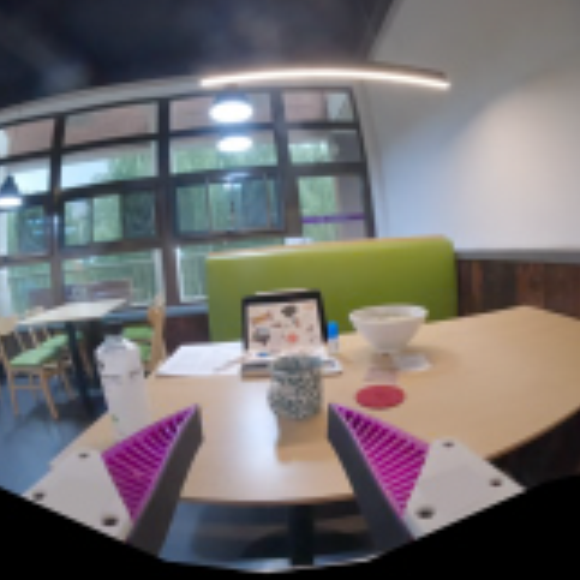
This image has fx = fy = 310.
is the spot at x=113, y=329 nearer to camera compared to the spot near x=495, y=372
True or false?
False
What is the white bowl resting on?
The white bowl is on the wooden table, with a pale sheet beneath it.
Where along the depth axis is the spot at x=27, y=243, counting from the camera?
9 ft from the camera.
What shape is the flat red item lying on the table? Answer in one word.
Round
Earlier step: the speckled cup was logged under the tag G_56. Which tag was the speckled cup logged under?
G_56
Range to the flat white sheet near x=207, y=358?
Depth: 3 ft.
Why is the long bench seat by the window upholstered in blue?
It isn't blue; the long seat's backrest is green.
